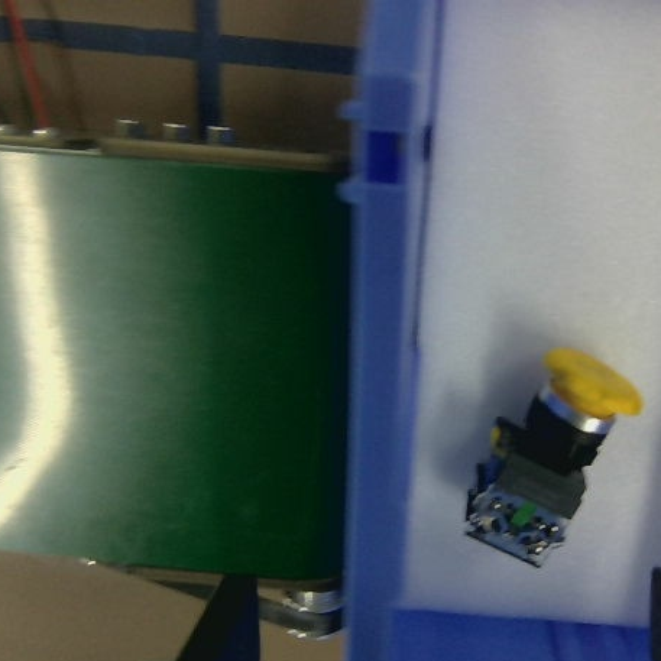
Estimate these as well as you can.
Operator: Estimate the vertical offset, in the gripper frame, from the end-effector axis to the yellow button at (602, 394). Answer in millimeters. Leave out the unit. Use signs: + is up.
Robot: 33
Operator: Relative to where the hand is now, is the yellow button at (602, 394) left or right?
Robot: right
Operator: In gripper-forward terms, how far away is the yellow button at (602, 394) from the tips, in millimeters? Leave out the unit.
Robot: 79
